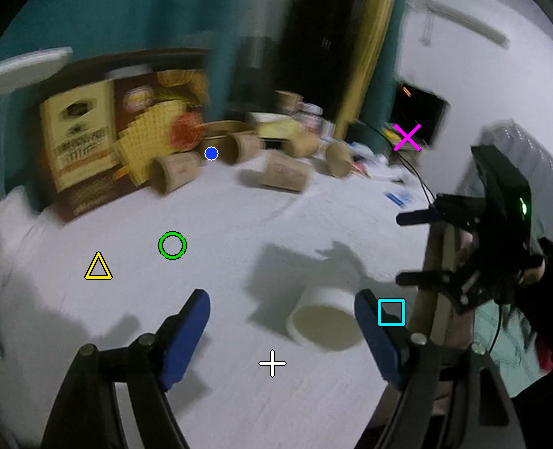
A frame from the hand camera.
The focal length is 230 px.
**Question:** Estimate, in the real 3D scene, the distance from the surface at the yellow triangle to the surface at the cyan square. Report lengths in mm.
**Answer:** About 403 mm.

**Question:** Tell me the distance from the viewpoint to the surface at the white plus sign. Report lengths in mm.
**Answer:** Its depth is about 197 mm.

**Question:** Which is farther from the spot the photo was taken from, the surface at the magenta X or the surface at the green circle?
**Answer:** The surface at the magenta X.

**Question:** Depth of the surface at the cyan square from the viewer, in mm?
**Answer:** It's about 263 mm away.

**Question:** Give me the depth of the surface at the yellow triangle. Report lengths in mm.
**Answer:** Around 238 mm.

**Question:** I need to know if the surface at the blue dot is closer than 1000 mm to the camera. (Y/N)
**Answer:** Y

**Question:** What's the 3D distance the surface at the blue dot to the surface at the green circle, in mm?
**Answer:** Around 296 mm, point to point.

